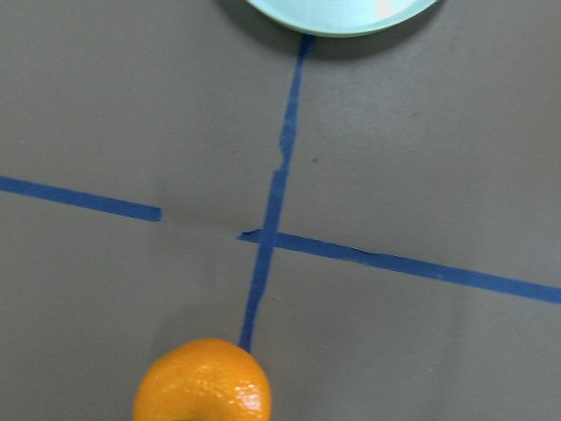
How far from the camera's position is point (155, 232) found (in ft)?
0.884

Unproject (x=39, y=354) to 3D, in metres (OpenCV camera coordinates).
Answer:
(-0.157, 0.095, 0.263)

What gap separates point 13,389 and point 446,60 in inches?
14.23

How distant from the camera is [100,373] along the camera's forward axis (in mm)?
261

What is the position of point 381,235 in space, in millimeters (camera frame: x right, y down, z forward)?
(66, 17, 267)

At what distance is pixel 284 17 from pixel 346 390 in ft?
0.802

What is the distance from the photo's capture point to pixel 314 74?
27.9 centimetres

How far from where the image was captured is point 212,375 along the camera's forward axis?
8.46 inches

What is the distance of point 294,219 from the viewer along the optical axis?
269mm

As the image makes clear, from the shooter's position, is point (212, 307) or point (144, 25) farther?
point (144, 25)

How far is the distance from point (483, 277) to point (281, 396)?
0.151 metres

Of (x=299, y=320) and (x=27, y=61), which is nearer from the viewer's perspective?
(x=299, y=320)

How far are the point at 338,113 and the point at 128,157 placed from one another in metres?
0.146

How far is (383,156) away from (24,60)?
0.259 metres

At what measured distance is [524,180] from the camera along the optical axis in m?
0.269

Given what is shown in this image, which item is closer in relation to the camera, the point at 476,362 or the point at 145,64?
the point at 476,362

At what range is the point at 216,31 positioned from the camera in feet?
0.929

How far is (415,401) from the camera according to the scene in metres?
0.256

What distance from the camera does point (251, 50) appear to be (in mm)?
281

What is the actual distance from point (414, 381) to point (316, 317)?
73 millimetres

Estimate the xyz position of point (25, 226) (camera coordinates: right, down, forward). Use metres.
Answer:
(-0.172, 0.012, 0.271)
